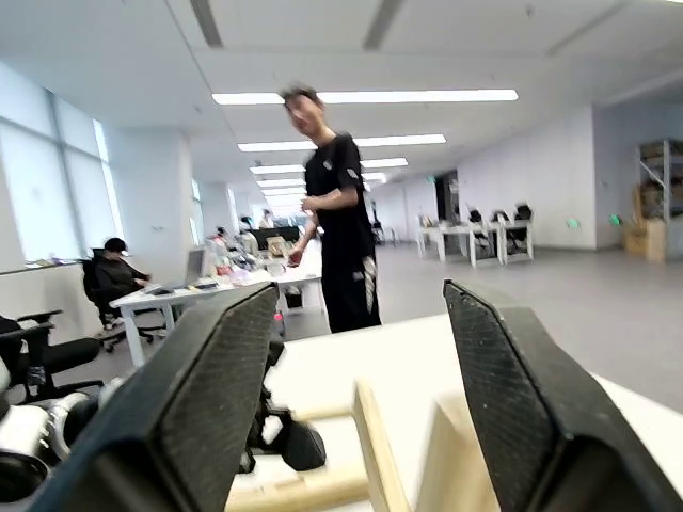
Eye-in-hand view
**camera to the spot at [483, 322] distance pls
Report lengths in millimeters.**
74 mm.

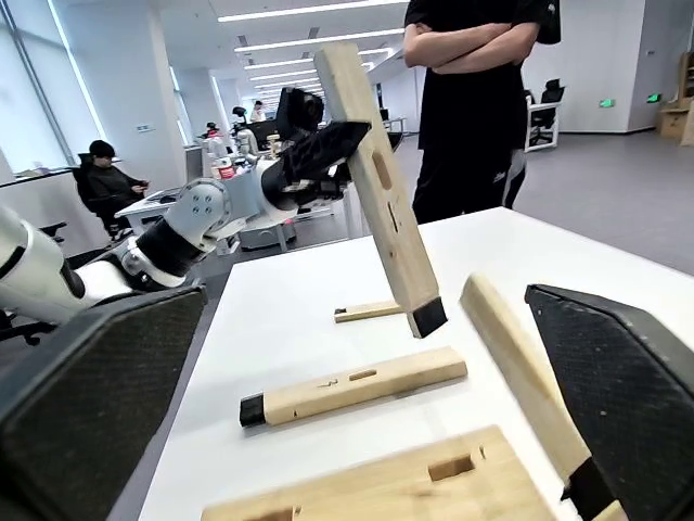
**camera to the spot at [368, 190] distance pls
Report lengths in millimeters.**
259 mm.

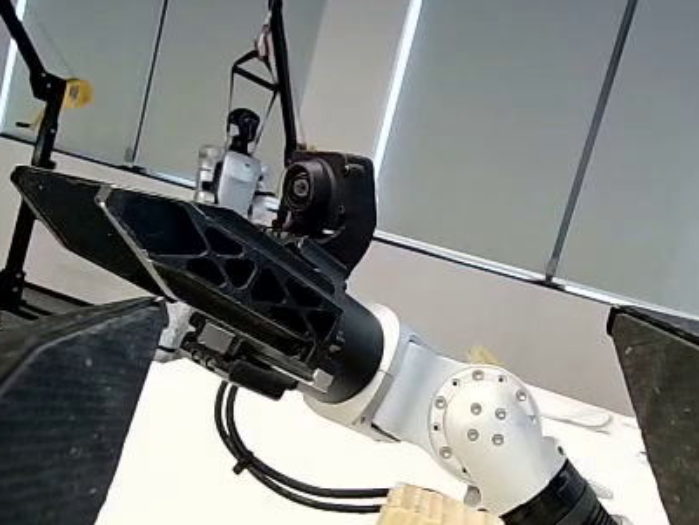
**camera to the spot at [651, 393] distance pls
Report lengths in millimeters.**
79 mm.

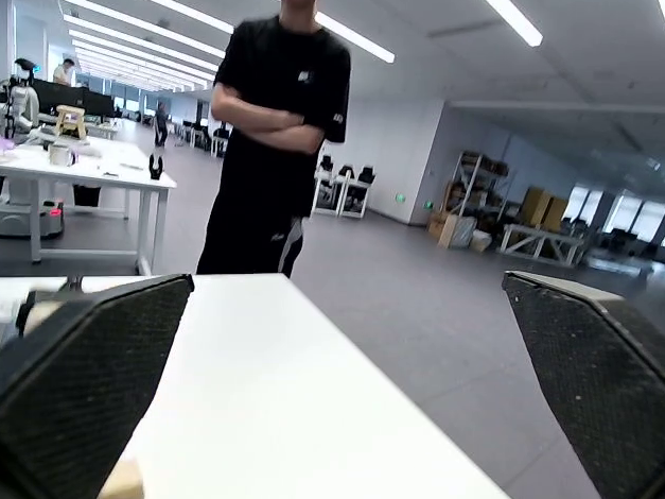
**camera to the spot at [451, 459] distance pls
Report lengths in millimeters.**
421 mm.

